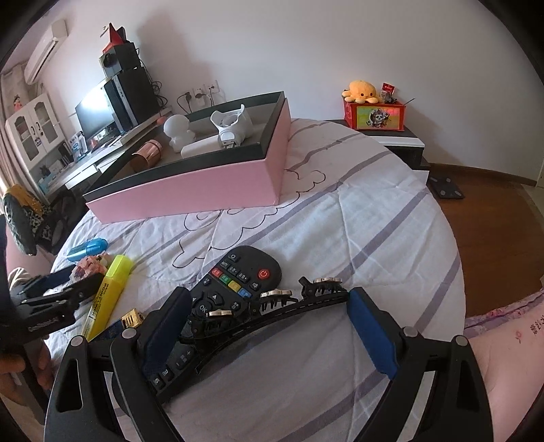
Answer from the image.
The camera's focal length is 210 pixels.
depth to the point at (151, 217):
0.221 m
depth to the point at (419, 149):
0.794 m
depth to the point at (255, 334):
0.109 m
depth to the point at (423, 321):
0.087 m
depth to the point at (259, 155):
0.152 m
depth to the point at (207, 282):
0.128 m
